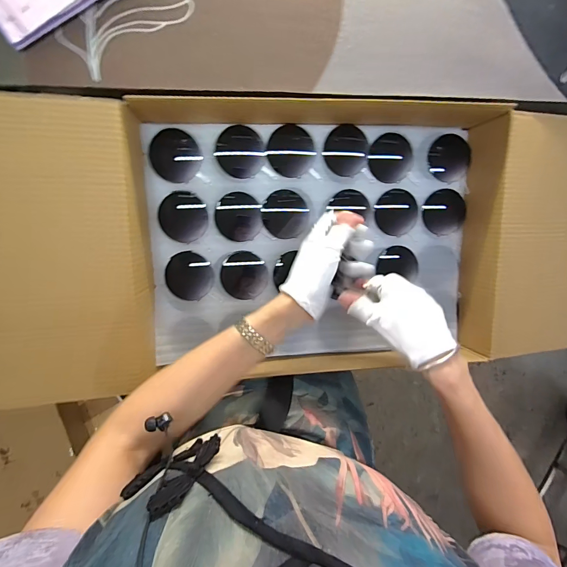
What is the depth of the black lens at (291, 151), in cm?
45.1
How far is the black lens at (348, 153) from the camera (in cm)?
46.0
